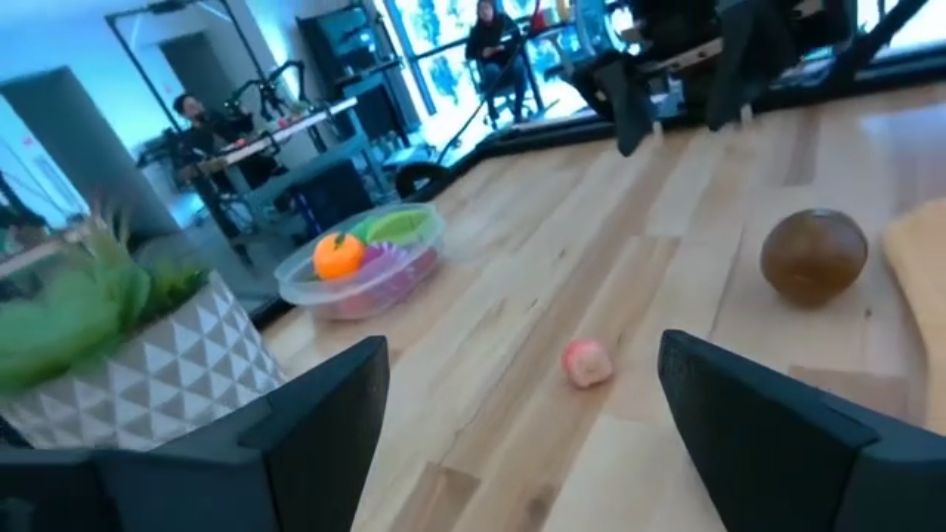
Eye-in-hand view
- Per the end effector's camera, does it need to go up or down to point at the pink fruit at (586, 361)?
- The answer is down.
- How much left-right adjustment before the fingers are lined up with the tupperware at (399, 228)? Measure in millimetres.
- 96 mm left or so.
- Quick sanity check: is the round orange toy fruit at (340, 249) closer than 200 mm to the end effector tips?
- No
- need to line the fingers up with the pink fruit at (586, 361), which way, left or right?
- Confirmed: right.
